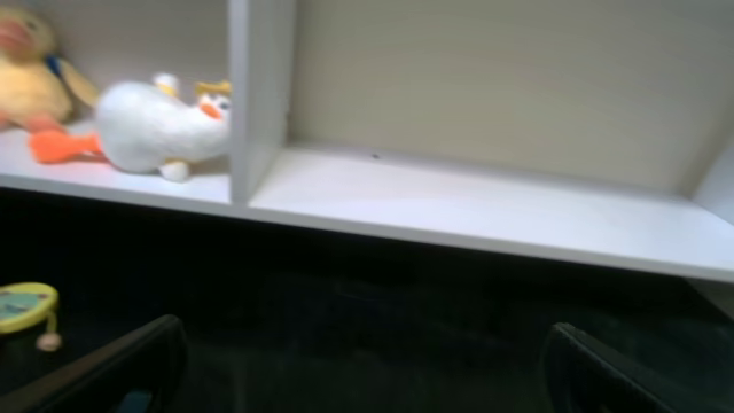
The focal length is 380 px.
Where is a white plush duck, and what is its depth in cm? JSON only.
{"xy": [162, 135], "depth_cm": 30.6}
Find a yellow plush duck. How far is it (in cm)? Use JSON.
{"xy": [37, 73], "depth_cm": 36.0}
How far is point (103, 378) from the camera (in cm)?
6.7
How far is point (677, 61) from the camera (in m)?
0.439
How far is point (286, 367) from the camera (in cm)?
28.4
